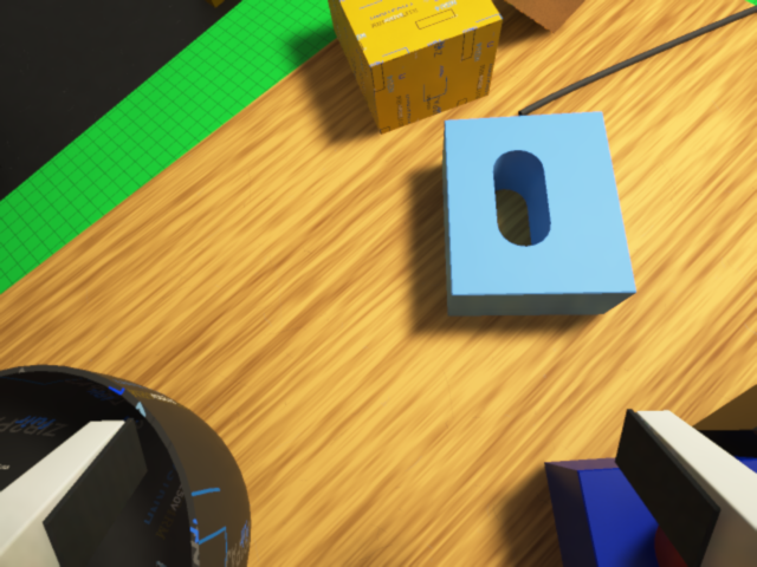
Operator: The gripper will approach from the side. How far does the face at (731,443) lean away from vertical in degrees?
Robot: 0
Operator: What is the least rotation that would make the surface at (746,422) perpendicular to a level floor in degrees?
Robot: 0
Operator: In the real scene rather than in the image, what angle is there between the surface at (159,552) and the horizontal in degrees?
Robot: 0
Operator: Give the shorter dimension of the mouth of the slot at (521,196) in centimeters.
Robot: 2.4
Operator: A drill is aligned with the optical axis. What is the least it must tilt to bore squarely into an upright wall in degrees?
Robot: 70
